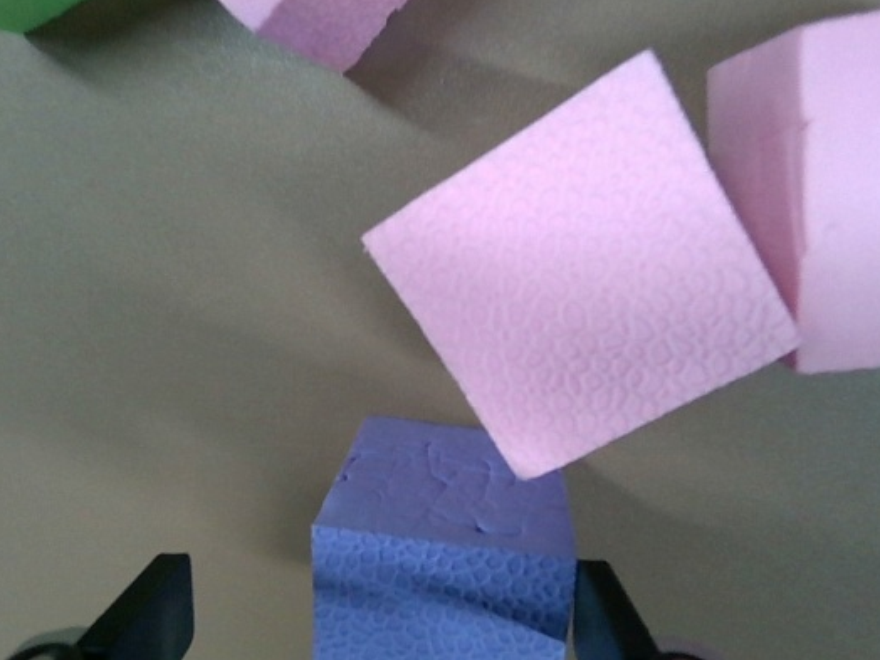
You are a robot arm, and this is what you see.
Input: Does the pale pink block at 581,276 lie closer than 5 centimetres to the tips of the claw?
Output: No.
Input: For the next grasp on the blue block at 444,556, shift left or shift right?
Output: Right.
